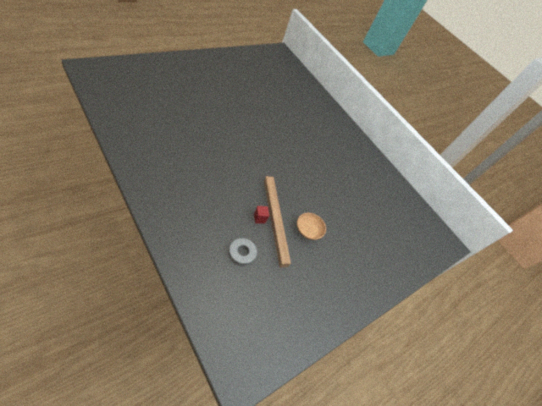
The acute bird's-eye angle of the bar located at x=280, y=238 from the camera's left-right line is 81 deg.
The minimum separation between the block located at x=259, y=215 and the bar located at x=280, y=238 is 19 millimetres.
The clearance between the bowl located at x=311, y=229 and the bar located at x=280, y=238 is 42 millimetres.
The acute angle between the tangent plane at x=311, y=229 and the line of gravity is 90 deg.
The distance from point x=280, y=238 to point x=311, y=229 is 113 millimetres.
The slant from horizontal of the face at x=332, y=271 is 0 deg.
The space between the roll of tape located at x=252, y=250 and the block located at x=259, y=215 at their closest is 68 millimetres.
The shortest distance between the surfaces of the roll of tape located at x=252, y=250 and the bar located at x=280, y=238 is 61 millimetres.
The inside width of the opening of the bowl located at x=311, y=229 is 83 millimetres.
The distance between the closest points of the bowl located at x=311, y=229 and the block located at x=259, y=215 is 87 millimetres.
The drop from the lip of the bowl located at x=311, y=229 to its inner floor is 21 millimetres.
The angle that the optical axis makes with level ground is 51 deg.
